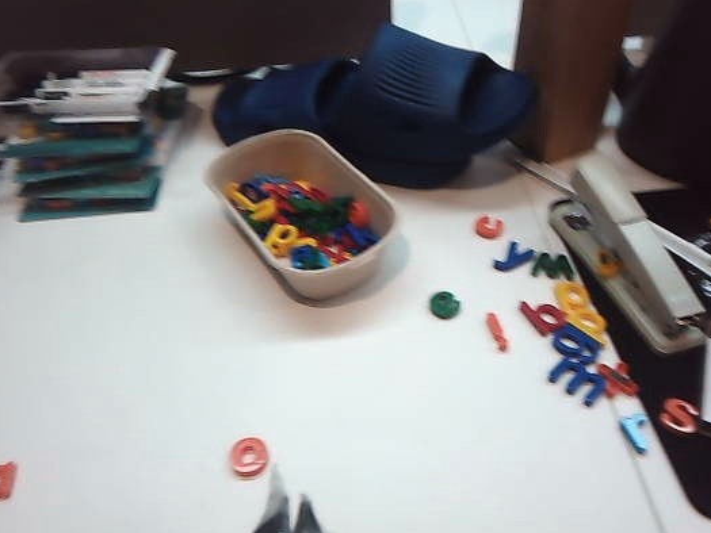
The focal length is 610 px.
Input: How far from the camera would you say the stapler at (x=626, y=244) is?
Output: Looks like 44.7 cm.
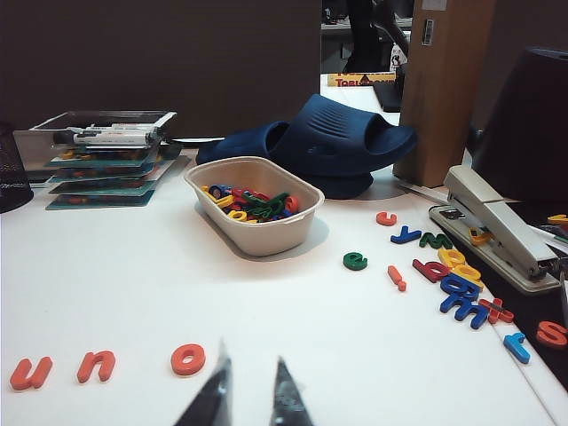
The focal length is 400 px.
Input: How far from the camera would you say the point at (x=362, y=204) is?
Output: Looks like 51.8 cm.
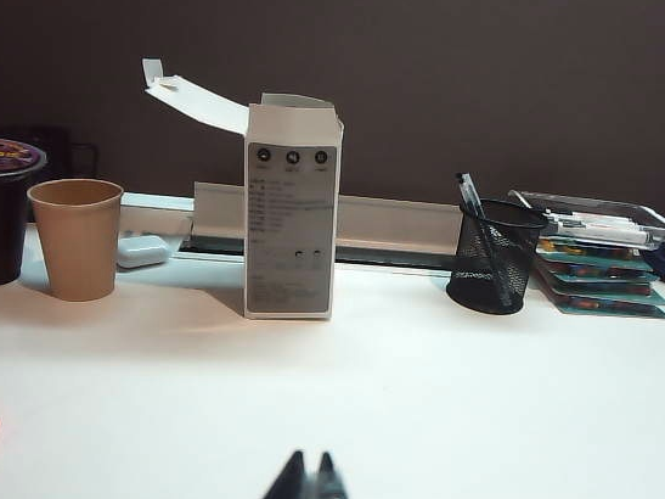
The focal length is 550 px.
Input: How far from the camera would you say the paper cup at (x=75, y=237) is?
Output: Looks like 48.0 cm.
